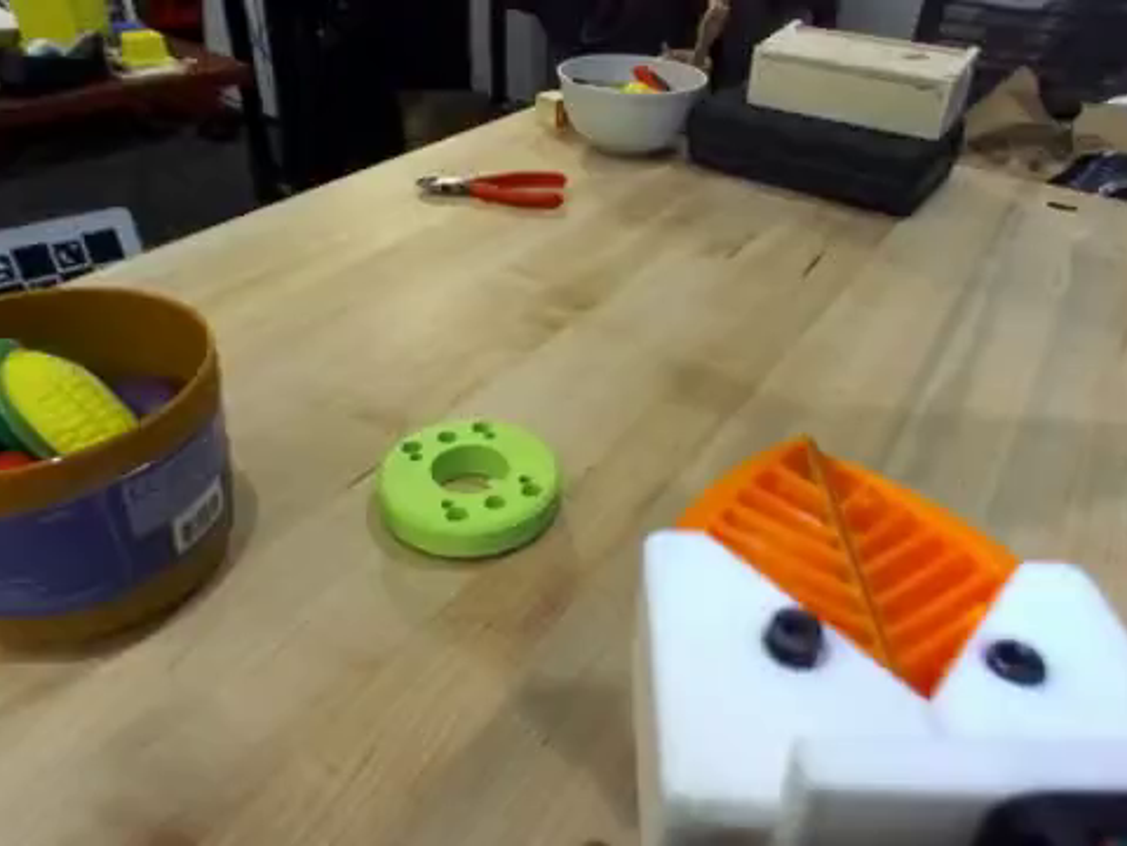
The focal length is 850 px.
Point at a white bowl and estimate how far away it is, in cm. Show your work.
Pixel: (632, 102)
Edges: (564, 104), (693, 104)
Apparent span = 693 - 564 = 129 px
True span ≈ 12.6 cm
Distance = focal length * true span / apparent span = 850 * 12.6 / 129 = 83.0 cm
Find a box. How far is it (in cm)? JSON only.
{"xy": [858, 83], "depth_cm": 77.4}
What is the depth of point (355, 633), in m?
0.36
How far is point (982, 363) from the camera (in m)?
0.57
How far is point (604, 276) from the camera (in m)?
0.65
